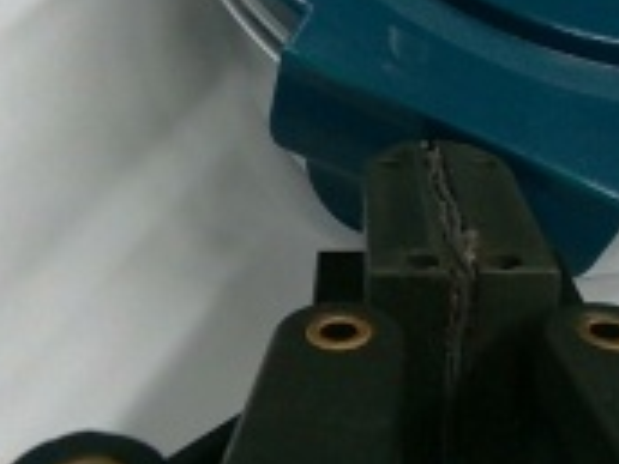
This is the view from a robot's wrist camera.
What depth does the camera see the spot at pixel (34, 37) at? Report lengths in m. Approximately 0.185 m.
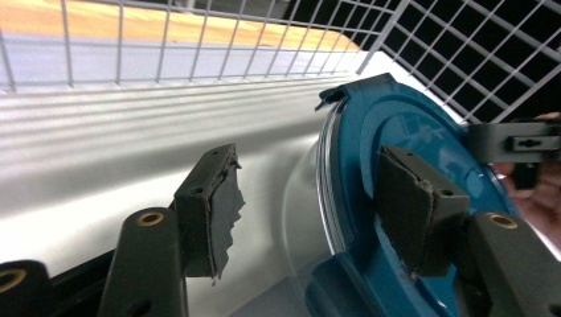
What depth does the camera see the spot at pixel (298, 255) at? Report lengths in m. Approximately 0.159 m.
